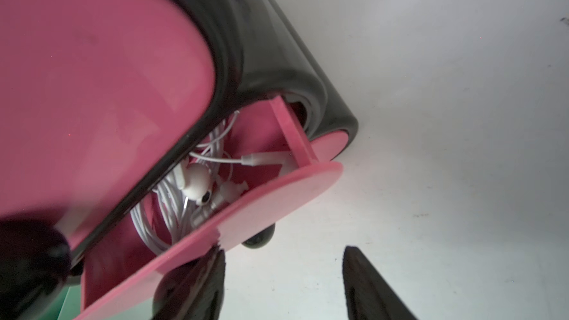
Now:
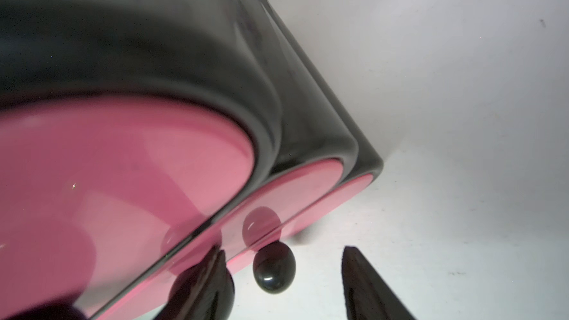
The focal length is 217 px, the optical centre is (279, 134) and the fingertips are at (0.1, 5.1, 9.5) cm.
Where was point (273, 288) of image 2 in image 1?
[252, 243]
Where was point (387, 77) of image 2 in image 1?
[364, 42]
